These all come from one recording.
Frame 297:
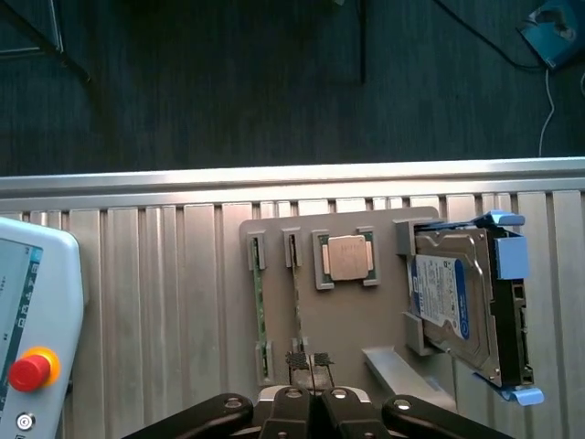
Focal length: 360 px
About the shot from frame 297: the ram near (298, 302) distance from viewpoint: 36.2 centimetres.
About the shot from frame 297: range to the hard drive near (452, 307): 27.7 centimetres.
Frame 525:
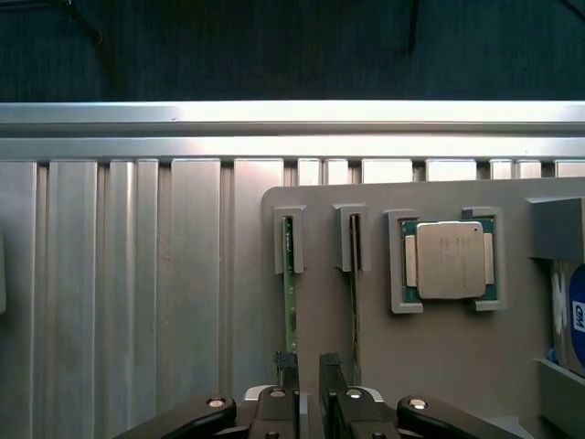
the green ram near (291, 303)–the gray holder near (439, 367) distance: 9.7 centimetres.
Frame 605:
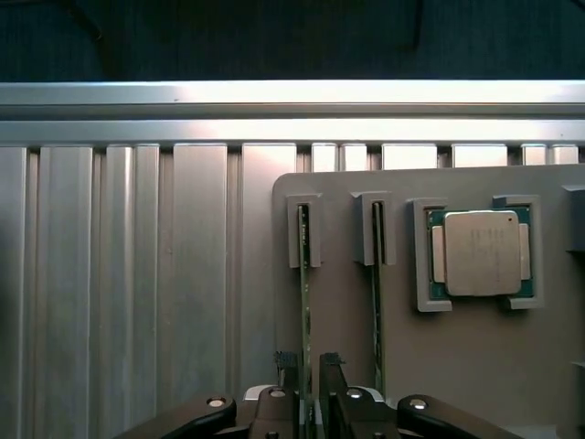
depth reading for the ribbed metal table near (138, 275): 20.7 centimetres.
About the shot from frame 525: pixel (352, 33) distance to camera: 109.9 centimetres.
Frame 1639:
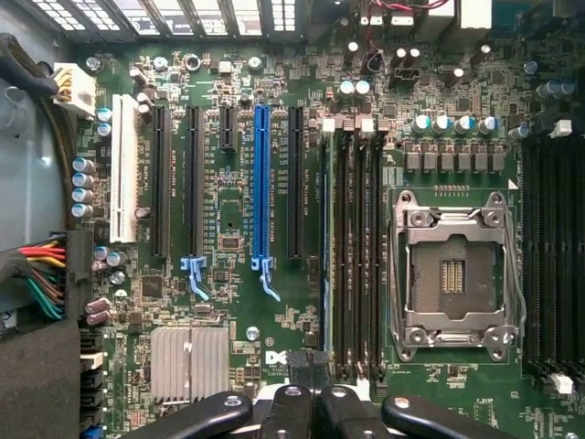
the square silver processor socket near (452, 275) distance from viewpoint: 22.0 centimetres.
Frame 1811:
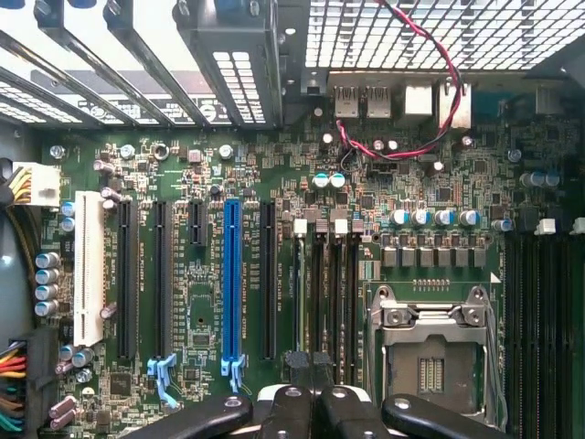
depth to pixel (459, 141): 20.6 centimetres.
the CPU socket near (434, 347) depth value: 20.9 centimetres.
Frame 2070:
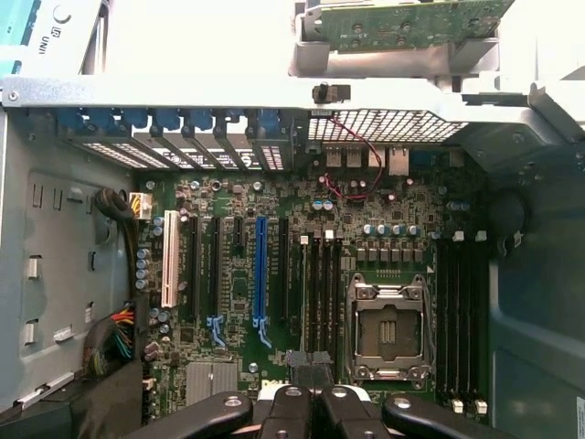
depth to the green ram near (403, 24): 29.8 centimetres.
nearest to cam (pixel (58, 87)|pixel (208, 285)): Pixel (58, 87).
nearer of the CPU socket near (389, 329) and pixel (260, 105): Pixel (260, 105).
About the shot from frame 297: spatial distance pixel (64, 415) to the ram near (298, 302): 26.4 centimetres.
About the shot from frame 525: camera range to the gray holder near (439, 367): 21.2 centimetres.
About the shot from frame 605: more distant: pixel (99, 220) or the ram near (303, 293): Pixel (99, 220).
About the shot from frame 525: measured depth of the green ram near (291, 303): 20.2 centimetres.
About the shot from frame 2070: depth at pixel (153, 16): 35.8 centimetres.
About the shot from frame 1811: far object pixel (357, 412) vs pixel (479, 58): Pixel (479, 58).
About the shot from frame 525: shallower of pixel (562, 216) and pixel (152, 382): Pixel (562, 216).
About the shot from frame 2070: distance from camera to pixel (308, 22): 30.3 centimetres.
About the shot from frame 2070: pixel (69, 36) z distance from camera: 32.8 centimetres.
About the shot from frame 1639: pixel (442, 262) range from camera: 21.8 centimetres.
